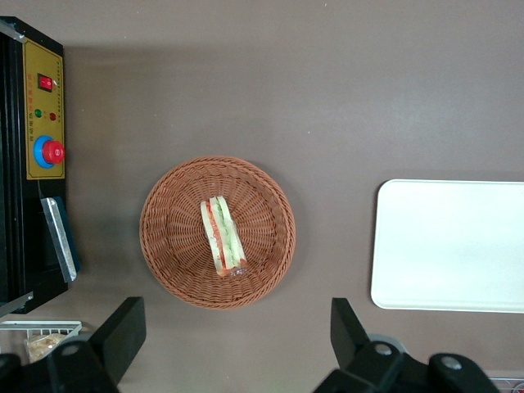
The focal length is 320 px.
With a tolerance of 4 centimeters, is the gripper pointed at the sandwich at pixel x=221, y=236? No
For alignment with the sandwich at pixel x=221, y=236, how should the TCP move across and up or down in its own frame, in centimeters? Go 6.0 centimeters to the left and 7.3 centimeters down.
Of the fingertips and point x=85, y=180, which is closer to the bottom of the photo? The fingertips are closer to the bottom edge than point x=85, y=180.
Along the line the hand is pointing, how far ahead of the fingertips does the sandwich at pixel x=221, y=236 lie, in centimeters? Close to 38.1 centimeters.
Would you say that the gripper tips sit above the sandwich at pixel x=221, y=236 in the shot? No.
